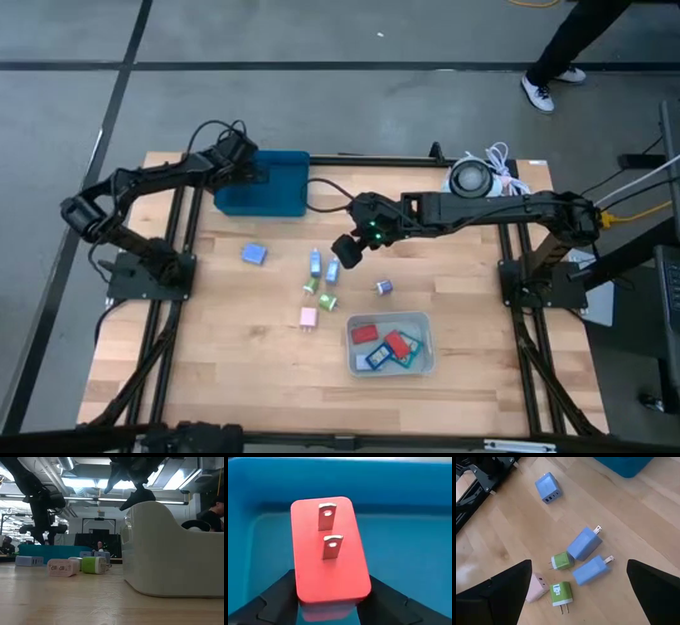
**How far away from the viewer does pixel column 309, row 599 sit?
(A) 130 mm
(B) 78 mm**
B

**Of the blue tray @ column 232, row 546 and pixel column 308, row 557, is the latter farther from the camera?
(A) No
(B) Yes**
A

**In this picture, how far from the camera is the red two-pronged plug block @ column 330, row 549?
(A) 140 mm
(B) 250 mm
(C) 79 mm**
C

